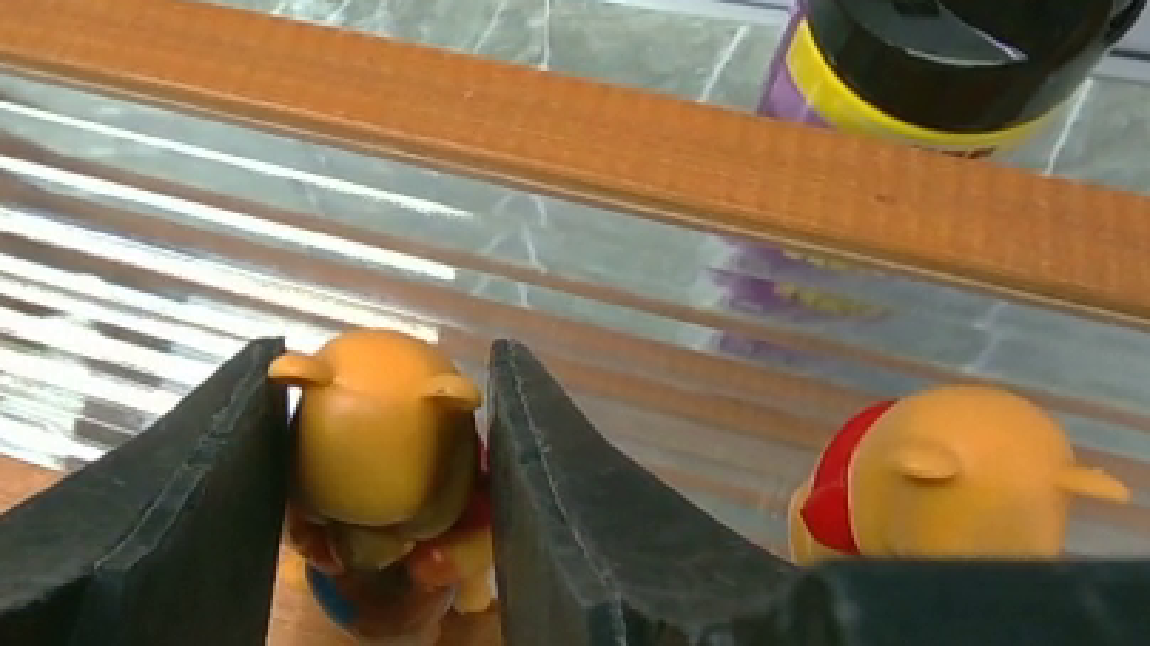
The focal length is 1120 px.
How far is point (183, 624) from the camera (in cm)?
8.9
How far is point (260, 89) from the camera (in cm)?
19.3
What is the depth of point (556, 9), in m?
0.526
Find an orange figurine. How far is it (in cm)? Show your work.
Position in the image: (946, 470)
Edges: (811, 476), (1102, 469)
Size in pixels = sqrt((1102 - 811)^2 + (476 - 469)^2) = 291 px
Actual size ≈ 3.4 cm
Depth = focal length * actual size / size in pixels = 1120 * 3.4 / 291 = 13.1 cm
